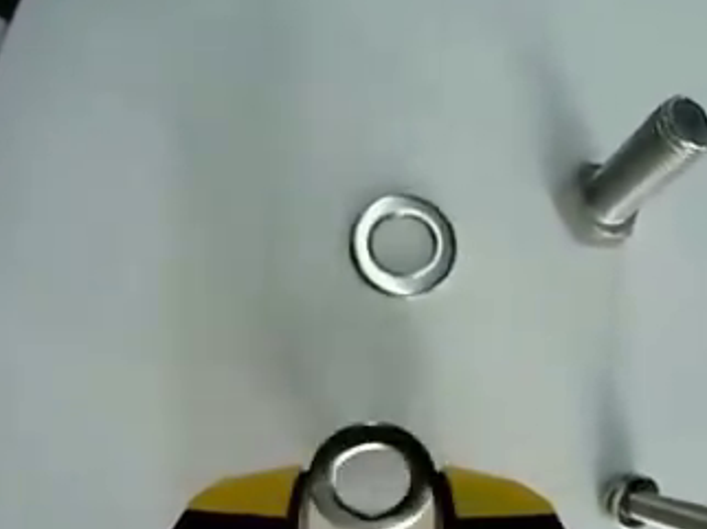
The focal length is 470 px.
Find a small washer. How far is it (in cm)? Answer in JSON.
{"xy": [394, 205], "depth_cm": 15.9}
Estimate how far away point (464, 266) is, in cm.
15.3
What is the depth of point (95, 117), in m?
0.17
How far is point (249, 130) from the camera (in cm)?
16.9
